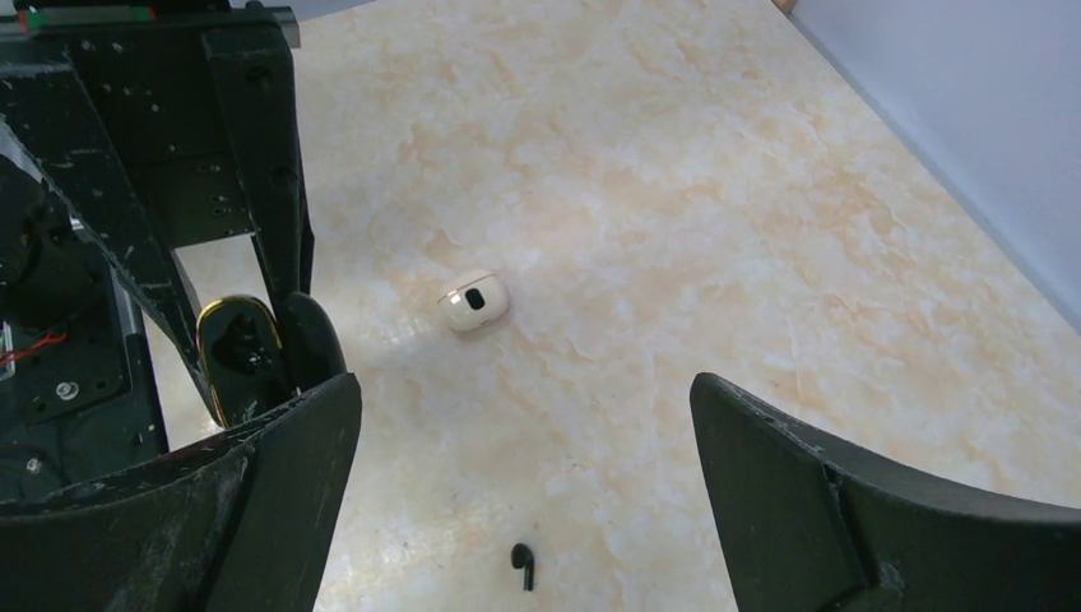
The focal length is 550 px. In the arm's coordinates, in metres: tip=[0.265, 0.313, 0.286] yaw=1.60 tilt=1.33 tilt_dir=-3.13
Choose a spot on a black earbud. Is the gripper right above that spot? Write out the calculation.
Black earbud: at (519, 553)
Where the gripper would land: (510, 510)
Gap right in the picture ~ 0.007 m
Gap up in the picture ~ -0.028 m
Picture right, in the arm's axes = (cos(yaw), sin(yaw)) = (cos(1.60), sin(1.60)) = (-0.029, 1.000)
Picture up, in the arm's axes = (-sin(yaw), cos(yaw)) = (-1.000, -0.029)
Move = gap right * picture right + gap up * picture up = 0.007 * (-0.029, 1.000) + (-0.028) * (-1.000, -0.029) = (0.028, 0.008) m
Goal = tip + move = (0.265, 0.313) + (0.028, 0.008) = (0.293, 0.321) m
Distance to move = sqrt(0.028**2 + 0.008**2) = 0.029 m
Lined up (within 0.02 m)? 0.029 >= 0.02, so no
